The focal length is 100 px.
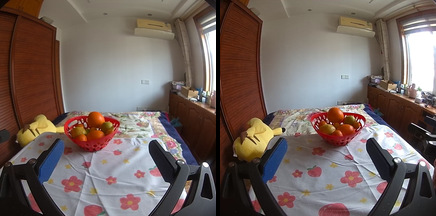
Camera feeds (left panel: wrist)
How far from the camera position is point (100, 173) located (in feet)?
0.93

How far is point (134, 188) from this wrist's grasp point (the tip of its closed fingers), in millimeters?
225

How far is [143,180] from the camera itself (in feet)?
0.80

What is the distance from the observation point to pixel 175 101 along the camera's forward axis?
1.74 m

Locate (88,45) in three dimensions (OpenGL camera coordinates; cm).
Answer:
(-43.1, 139.6, -195.2)

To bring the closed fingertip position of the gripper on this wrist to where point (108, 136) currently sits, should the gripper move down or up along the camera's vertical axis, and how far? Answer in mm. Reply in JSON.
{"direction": "down", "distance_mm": 57}

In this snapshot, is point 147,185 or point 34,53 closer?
point 147,185

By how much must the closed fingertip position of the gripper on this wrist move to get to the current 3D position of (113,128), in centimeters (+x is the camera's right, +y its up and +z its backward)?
(2.5, -4.8, -31.0)

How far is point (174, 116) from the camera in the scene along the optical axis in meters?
1.77

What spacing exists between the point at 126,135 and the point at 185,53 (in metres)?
1.94

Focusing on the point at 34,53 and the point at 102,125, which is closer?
the point at 102,125

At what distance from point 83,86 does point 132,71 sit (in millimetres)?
1148

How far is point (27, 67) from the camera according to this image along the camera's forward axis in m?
0.74

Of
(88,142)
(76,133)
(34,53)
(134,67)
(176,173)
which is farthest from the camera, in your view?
(134,67)

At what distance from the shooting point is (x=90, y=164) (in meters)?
0.32

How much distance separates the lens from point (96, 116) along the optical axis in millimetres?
477

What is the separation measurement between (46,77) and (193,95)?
7.204 feet

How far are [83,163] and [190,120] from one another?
1611 mm

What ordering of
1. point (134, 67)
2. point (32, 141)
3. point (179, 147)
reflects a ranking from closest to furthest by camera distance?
1. point (32, 141)
2. point (179, 147)
3. point (134, 67)

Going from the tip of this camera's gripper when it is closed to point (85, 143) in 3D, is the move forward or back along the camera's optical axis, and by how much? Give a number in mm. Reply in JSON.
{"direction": "forward", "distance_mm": 204}

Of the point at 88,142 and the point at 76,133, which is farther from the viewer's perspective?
the point at 76,133

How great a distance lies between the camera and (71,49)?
202.0 centimetres

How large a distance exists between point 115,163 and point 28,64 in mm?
1153

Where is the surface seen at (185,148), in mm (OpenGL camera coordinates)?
(677, -349, -658)

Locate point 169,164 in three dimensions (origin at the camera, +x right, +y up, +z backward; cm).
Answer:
(5.0, -4.5, -6.2)

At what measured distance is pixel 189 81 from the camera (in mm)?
1457

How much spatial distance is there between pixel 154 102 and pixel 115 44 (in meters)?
1.52
